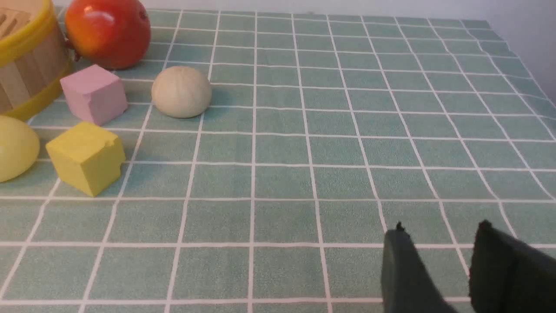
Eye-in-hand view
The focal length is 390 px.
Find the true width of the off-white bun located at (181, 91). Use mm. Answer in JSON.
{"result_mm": 53}
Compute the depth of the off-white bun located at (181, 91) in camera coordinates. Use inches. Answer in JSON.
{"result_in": 13.6}
